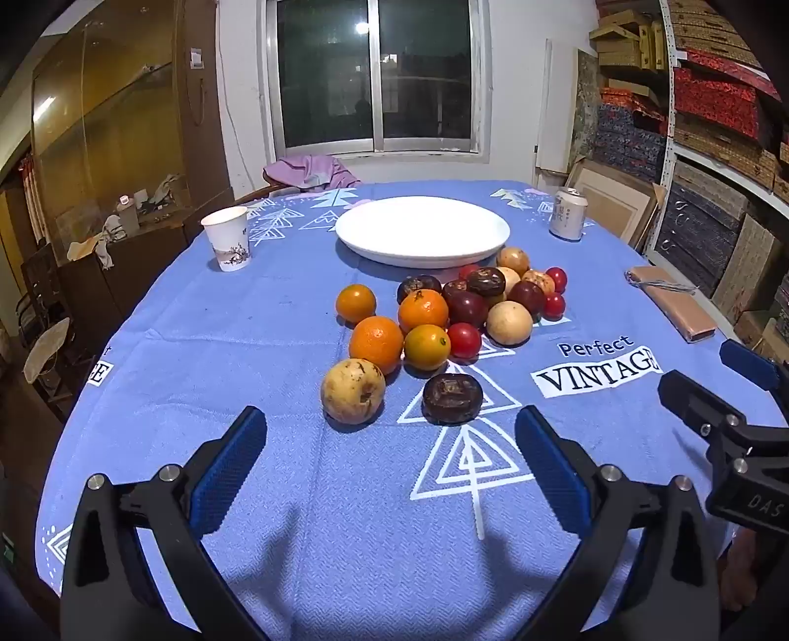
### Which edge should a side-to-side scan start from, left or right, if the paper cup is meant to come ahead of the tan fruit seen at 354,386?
left

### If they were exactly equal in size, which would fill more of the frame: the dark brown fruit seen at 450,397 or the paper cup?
the dark brown fruit

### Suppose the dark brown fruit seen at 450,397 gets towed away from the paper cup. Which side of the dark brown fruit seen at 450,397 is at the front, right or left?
right

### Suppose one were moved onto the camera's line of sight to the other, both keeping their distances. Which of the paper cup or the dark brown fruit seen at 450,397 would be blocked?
the paper cup

